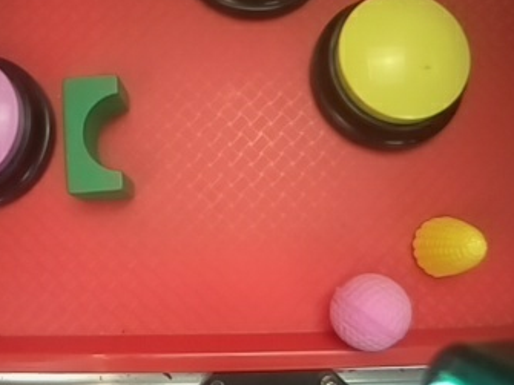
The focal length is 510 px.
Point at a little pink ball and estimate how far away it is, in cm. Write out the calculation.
Location: (372, 313)
Edge pixels: (337, 335), (404, 290)
Apparent span = sqrt((404 - 337)^2 + (335 - 290)^2) = 81 px
True span: about 4.1 cm
Distance = focal length * true span / apparent span = 510 * 4.1 / 81 = 25.8 cm
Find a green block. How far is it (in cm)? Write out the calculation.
Location: (94, 140)
Edge pixels: (94, 77), (96, 197)
Apparent span = sqrt((96 - 94)^2 + (197 - 77)^2) = 120 px
True span: about 6.3 cm
Distance = focal length * true span / apparent span = 510 * 6.3 / 120 = 26.8 cm
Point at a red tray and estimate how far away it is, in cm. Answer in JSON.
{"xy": [229, 316], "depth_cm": 28.3}
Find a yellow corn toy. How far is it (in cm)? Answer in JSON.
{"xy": [448, 246], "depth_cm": 25.4}
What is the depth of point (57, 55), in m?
0.290
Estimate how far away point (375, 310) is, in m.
0.247
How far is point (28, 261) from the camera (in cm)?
28.4
